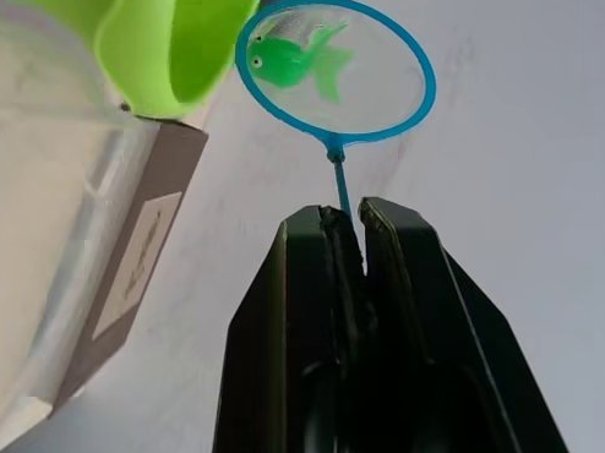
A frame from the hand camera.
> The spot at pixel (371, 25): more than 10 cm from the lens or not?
yes
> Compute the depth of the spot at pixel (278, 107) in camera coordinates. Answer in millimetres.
about 164 mm
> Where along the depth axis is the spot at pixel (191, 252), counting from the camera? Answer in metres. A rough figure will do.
about 0.62 m
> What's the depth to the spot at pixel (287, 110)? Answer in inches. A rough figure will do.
about 7 in
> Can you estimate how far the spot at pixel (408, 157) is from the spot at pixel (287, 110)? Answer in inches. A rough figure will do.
about 18 in
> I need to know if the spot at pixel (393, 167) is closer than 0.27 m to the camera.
no
